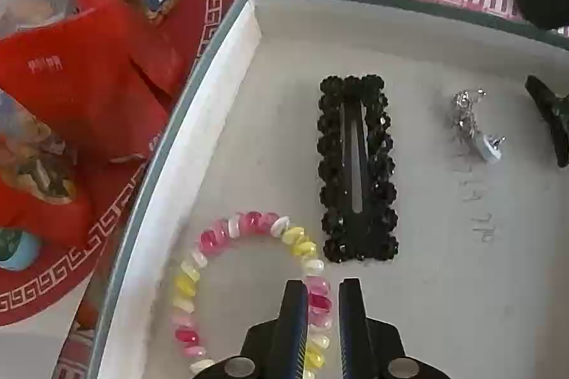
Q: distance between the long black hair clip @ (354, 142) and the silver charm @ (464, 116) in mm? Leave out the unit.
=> 50
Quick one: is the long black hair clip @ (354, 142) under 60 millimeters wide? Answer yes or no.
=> Yes.
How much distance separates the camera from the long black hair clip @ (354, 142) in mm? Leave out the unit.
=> 153
